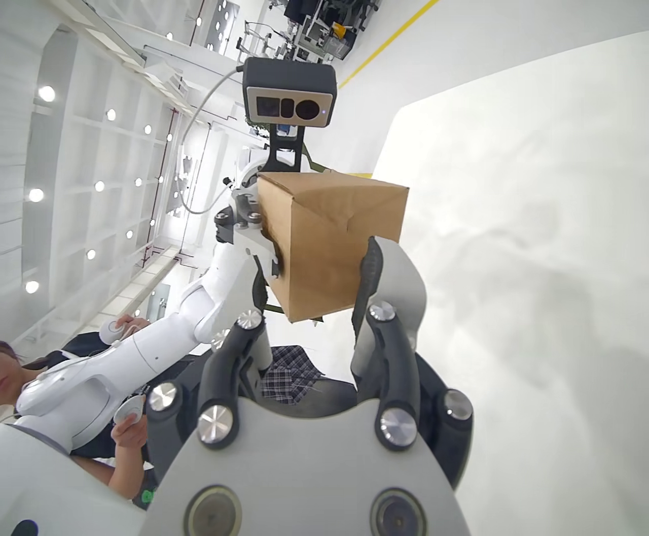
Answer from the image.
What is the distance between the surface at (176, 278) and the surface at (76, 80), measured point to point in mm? ~4414 mm.
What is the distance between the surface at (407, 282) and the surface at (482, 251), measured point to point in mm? ~279 mm.
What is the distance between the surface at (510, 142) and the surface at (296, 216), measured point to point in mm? ~333 mm.
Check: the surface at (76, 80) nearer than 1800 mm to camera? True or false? False.
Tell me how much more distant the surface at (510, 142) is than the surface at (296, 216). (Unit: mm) ~163 mm.
